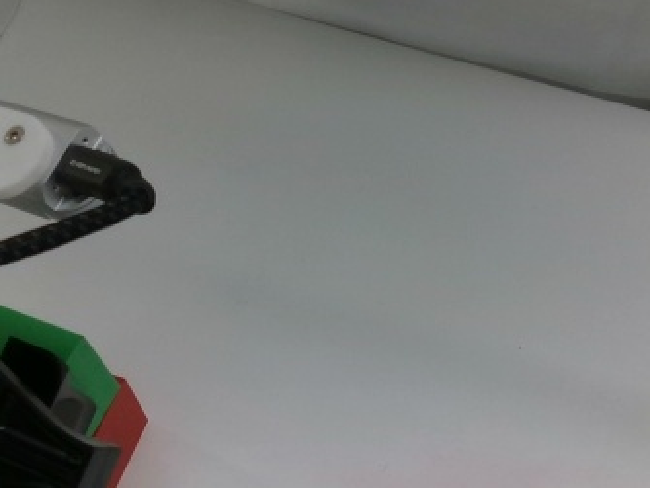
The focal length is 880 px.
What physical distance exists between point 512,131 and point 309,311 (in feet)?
0.558

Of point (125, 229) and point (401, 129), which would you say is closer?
point (125, 229)

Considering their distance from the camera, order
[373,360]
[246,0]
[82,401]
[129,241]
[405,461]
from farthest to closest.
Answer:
[246,0] > [129,241] > [373,360] > [405,461] > [82,401]

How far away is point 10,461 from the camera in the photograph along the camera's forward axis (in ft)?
0.867

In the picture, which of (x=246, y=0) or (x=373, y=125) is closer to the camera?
(x=373, y=125)

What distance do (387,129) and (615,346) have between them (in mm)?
184

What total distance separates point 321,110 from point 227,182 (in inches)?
3.03

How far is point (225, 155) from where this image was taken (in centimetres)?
52.6

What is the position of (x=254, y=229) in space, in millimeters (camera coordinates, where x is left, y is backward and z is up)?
(40, -497, 8)

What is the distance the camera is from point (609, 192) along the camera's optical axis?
50.2 cm

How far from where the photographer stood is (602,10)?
1.675 feet

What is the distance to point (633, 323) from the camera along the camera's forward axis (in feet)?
1.498

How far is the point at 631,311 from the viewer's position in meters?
0.460

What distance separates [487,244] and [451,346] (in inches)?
2.62

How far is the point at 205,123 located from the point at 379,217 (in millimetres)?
126

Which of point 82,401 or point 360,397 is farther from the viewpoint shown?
point 360,397

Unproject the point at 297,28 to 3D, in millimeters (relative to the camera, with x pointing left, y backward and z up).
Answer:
(18, -583, 142)

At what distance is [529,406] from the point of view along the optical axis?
433 millimetres

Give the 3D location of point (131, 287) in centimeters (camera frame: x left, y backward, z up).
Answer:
(10.5, -47.8, -2.4)

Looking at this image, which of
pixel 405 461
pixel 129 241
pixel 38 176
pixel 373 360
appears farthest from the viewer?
pixel 129 241

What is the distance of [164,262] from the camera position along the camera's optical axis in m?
0.486

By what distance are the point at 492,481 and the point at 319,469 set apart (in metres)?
0.082

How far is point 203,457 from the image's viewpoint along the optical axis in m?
0.424
